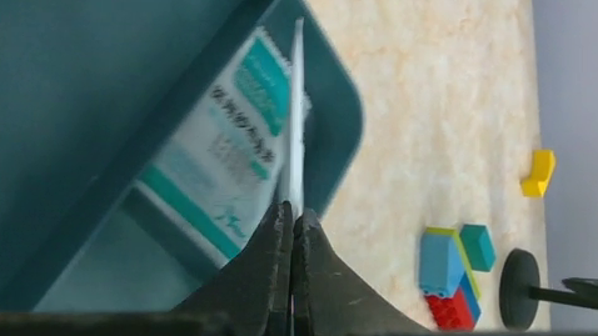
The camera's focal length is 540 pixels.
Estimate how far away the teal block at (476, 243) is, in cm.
62.6
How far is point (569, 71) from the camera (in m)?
0.826
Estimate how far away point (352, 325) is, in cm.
7.4
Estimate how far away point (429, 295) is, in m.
0.545
